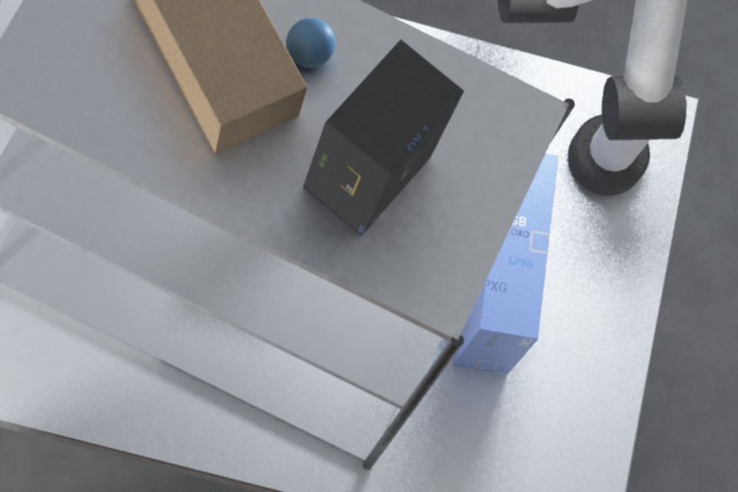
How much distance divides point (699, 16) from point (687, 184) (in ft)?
0.925

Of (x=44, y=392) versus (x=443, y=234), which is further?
(x=44, y=392)

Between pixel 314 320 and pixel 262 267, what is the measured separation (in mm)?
72

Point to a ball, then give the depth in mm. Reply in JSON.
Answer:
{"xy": [310, 42], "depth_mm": 1745}

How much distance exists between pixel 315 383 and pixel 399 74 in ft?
2.244

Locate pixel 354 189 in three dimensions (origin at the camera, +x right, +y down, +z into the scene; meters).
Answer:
(-0.012, -0.046, 1.669)

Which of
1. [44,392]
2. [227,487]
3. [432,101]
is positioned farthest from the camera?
[227,487]

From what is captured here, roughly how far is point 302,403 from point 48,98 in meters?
0.605

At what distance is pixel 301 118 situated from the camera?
5.799 ft

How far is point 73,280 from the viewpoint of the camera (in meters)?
2.231

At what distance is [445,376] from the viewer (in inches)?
89.49

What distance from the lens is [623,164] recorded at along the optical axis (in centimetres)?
231.7

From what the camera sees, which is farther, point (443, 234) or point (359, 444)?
point (359, 444)

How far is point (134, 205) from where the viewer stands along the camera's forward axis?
78.52 inches

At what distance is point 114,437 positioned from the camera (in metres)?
2.200

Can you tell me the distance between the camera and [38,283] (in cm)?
222.5

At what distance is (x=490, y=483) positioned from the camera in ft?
7.362

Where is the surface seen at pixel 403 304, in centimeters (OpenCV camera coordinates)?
(2.9, 4.9, 173.0)
